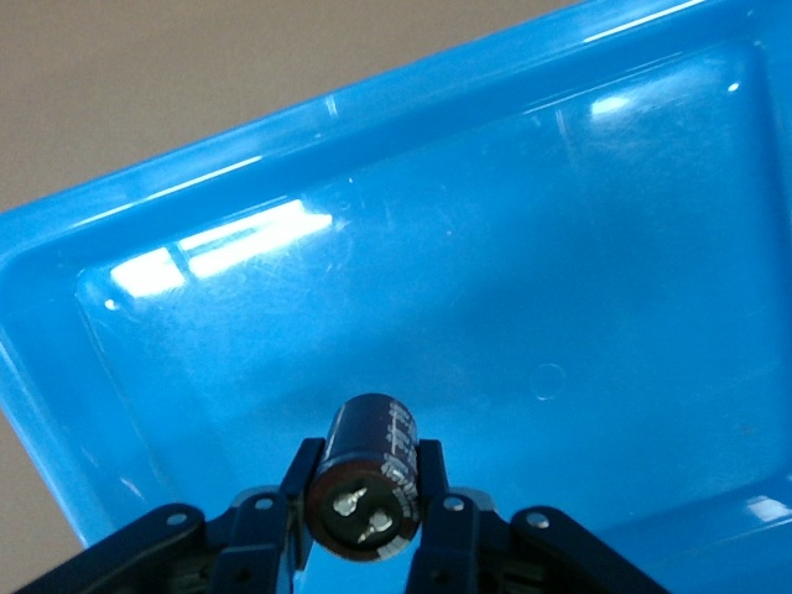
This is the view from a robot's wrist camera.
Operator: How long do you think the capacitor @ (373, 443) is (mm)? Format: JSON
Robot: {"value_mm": 48}
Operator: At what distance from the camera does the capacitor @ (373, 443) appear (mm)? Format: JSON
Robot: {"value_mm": 126}
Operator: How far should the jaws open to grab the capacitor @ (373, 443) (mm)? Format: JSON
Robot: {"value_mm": 26}
